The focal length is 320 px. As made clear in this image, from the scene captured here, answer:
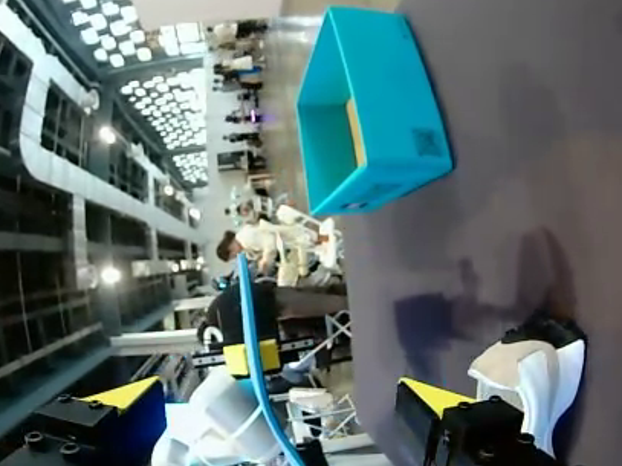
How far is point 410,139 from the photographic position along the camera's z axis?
42.0 cm

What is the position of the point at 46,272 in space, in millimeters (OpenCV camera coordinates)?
(-4780, 590, 4375)

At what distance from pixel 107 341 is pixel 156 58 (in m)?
6.577

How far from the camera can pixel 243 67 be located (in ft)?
22.097

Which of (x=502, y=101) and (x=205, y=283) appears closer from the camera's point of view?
(x=502, y=101)

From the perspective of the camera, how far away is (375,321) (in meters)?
0.788

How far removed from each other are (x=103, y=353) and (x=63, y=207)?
3.059m

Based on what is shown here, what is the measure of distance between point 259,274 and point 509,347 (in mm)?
2833

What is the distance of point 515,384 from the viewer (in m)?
0.211

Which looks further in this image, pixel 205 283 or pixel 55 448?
pixel 205 283

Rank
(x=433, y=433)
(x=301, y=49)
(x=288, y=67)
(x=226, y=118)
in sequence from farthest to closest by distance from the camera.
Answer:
(x=226, y=118) > (x=288, y=67) > (x=301, y=49) > (x=433, y=433)

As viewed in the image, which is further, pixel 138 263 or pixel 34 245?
pixel 138 263

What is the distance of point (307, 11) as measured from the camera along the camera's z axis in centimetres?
340.3

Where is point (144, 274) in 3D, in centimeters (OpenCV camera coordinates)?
(-387.6, 90.4, 676.3)

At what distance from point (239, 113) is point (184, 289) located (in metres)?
4.395

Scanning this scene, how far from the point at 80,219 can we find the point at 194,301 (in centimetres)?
317.6

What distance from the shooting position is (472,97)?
36.3 centimetres

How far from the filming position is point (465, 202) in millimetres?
416

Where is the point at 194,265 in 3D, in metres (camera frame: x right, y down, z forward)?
(-2.693, 0.719, 7.126)

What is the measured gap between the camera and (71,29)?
412.7cm

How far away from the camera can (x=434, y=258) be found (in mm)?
508

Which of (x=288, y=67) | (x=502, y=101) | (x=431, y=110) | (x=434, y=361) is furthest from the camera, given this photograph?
(x=288, y=67)

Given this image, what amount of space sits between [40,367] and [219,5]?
6894 millimetres
